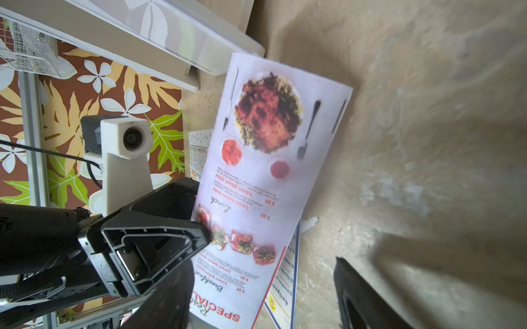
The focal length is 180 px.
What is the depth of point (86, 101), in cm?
60.9
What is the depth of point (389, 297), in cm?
9.1
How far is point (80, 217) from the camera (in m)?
0.20
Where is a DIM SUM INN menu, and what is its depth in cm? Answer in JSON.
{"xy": [282, 106], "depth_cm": 10.6}
